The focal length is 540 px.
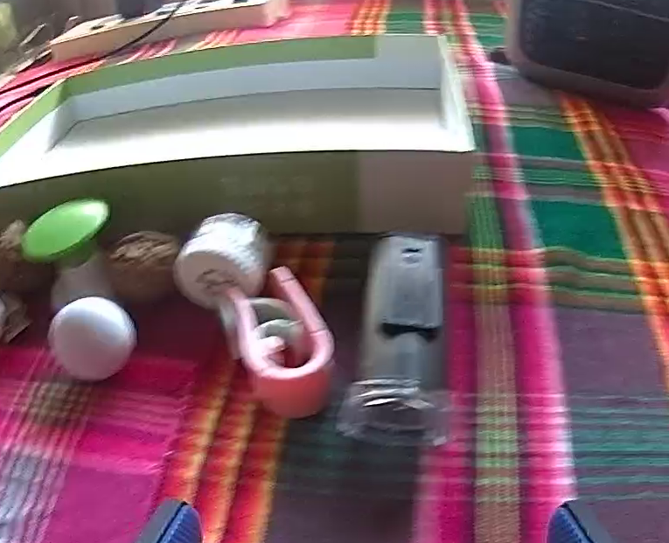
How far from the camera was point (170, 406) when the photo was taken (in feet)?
0.48

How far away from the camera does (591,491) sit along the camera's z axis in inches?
4.53

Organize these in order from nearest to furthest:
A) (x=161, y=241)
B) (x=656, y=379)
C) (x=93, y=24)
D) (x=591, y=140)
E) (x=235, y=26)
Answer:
(x=656, y=379) → (x=161, y=241) → (x=591, y=140) → (x=235, y=26) → (x=93, y=24)

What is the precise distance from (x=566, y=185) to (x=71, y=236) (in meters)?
0.20

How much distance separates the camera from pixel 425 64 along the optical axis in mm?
288

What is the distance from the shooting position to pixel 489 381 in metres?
0.14

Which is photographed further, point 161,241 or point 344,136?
point 344,136

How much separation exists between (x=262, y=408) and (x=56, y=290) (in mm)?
104

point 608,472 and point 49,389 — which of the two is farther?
point 49,389

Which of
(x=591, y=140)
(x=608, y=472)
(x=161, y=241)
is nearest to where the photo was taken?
(x=608, y=472)

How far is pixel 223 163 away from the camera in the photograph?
0.594ft

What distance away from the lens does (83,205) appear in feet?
0.59

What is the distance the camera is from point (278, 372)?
13.2cm

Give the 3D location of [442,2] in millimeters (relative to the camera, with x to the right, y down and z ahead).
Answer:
(108, -294, 520)

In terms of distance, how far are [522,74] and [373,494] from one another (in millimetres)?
292

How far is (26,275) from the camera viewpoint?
18.2 cm

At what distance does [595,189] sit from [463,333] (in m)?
0.11

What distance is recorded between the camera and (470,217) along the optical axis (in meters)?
0.20

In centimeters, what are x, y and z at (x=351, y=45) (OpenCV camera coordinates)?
(0.8, -12.9, 28.7)

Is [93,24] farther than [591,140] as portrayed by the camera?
Yes

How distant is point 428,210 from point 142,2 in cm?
46.1

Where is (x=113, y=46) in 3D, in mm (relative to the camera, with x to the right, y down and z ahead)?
(-229, -242, 495)

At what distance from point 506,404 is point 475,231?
0.08 meters
